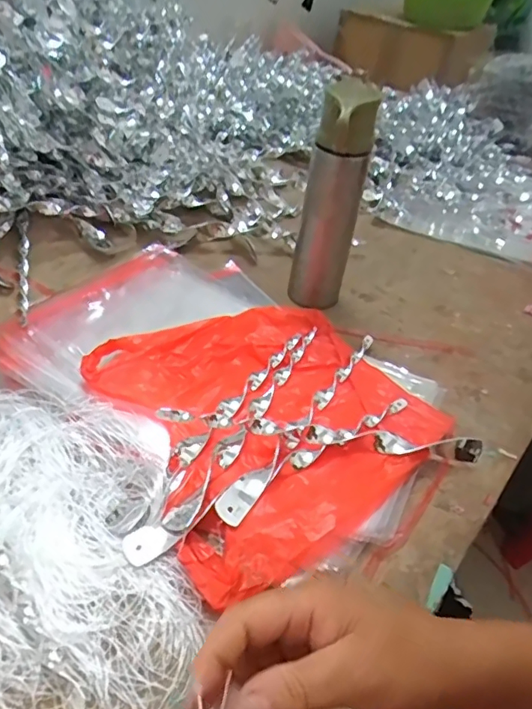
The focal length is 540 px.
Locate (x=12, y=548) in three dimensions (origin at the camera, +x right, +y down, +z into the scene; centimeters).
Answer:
(-18.0, 13.8, 38.0)

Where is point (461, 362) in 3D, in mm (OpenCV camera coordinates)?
(228, 9, 625)

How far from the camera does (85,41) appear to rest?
75.4 centimetres

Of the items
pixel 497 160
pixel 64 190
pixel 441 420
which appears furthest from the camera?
pixel 497 160

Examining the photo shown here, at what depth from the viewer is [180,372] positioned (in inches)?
21.36

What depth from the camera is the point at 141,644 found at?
1.139ft

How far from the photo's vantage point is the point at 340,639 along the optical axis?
9.92 inches

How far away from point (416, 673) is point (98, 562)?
0.755ft

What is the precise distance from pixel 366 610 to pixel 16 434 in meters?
0.339

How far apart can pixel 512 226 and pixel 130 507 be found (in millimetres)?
802

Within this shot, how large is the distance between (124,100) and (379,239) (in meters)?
0.443

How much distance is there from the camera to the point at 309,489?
441mm

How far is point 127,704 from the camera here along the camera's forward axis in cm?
32.1

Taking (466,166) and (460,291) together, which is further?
(466,166)

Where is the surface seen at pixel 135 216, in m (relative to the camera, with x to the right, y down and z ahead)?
(-0.191, -0.203, 0.786)

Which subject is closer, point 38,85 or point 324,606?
point 324,606

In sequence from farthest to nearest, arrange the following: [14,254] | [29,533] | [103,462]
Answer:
[14,254]
[103,462]
[29,533]

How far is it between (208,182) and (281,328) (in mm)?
363

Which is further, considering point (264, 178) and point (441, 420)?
point (264, 178)

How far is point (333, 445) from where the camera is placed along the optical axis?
1.570 feet

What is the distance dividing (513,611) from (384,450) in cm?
101.8

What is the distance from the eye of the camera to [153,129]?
2.683 feet

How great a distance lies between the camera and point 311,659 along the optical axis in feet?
0.815
